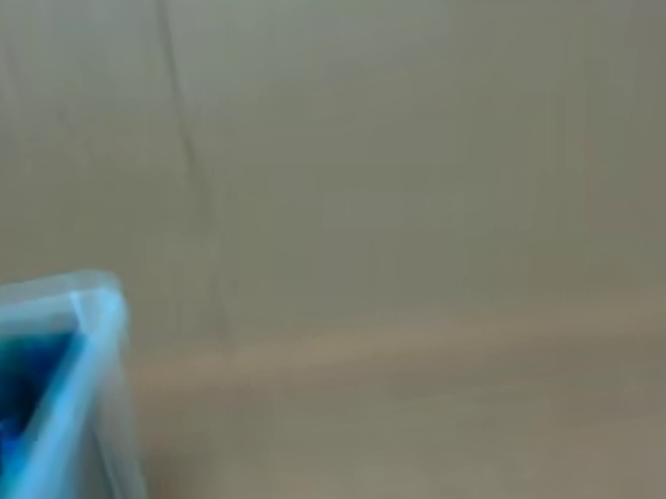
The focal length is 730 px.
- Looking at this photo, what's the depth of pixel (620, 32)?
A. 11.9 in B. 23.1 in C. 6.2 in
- B.
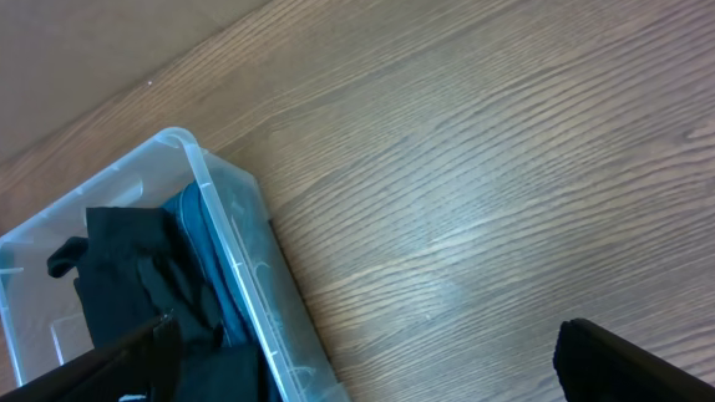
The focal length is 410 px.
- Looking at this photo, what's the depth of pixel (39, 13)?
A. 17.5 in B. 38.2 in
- A.
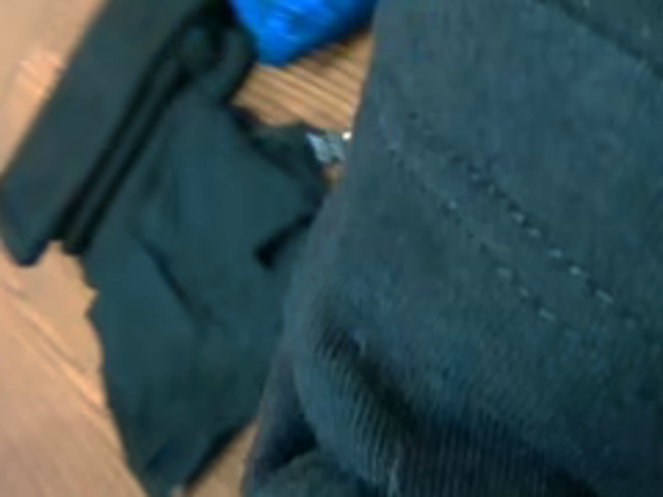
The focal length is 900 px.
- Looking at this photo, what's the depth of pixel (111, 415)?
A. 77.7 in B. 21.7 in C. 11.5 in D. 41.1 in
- B.
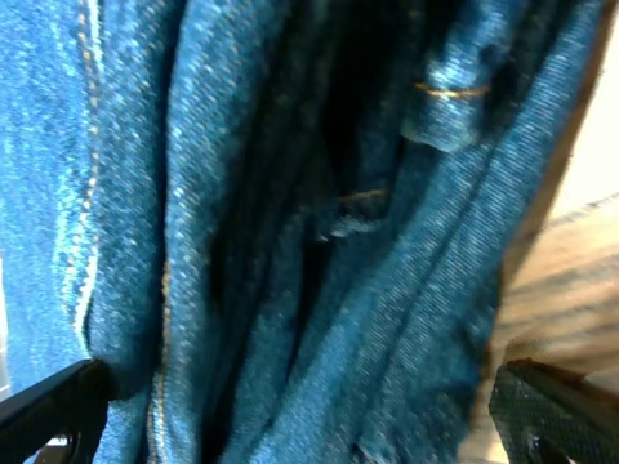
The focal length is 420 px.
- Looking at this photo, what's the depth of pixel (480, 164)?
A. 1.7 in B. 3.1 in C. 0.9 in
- B.
